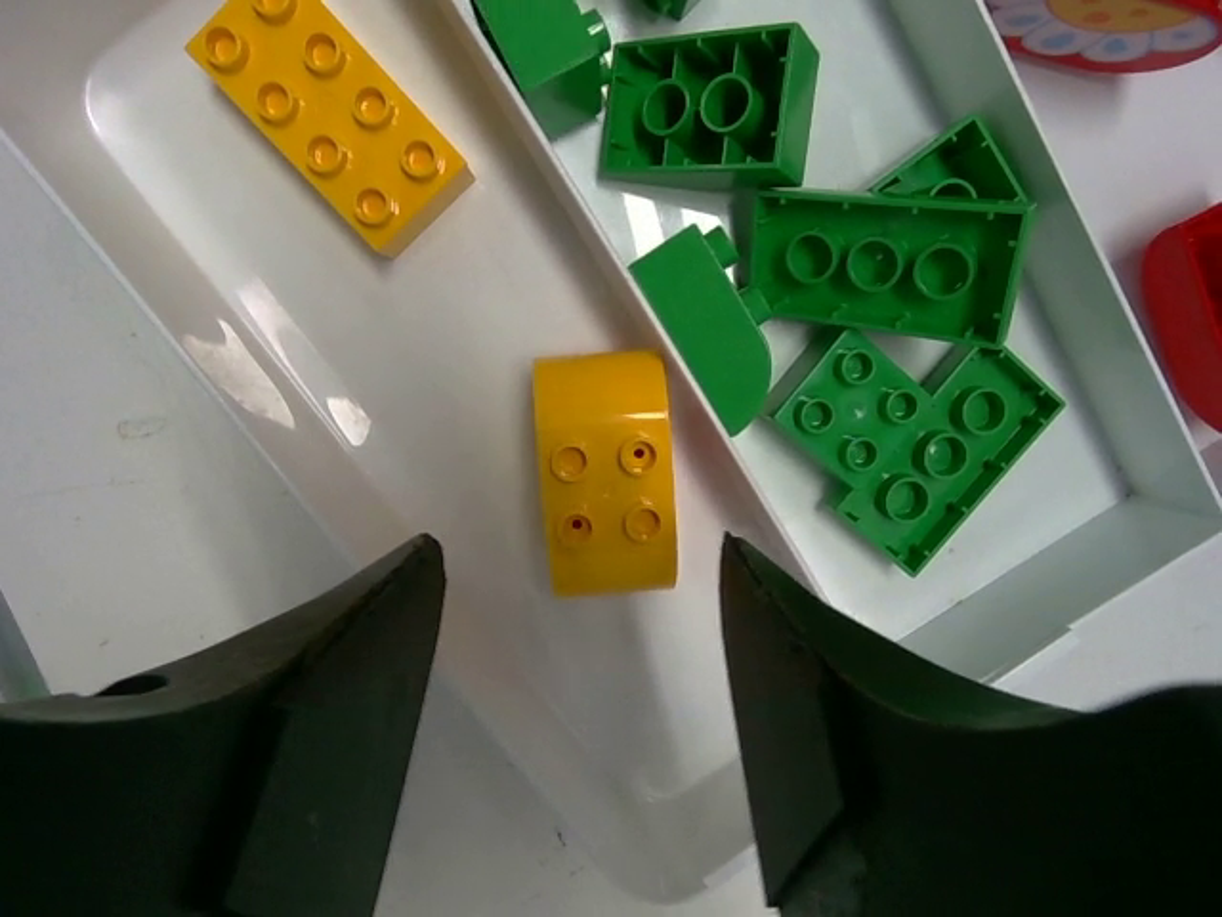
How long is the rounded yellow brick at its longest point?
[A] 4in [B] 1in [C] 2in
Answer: [C] 2in
